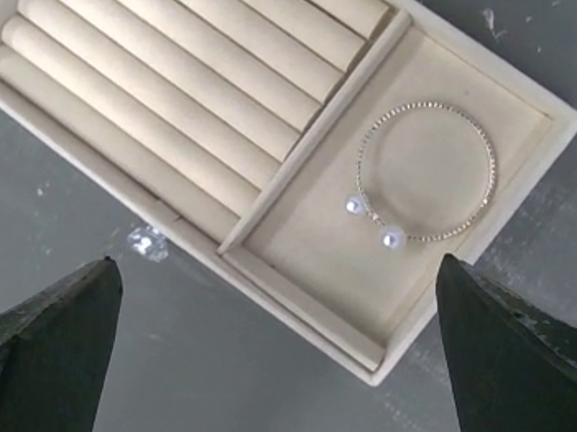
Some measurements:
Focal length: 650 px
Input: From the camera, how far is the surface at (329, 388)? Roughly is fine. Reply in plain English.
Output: It's roughly 30 cm from the lens.
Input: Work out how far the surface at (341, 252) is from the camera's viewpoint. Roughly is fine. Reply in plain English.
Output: Around 28 cm.
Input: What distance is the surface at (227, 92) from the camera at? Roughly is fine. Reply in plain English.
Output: 27 cm, roughly.
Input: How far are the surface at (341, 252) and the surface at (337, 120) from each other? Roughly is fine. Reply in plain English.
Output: I'd say 6 cm.
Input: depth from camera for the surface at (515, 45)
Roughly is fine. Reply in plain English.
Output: Somewhere near 26 cm.
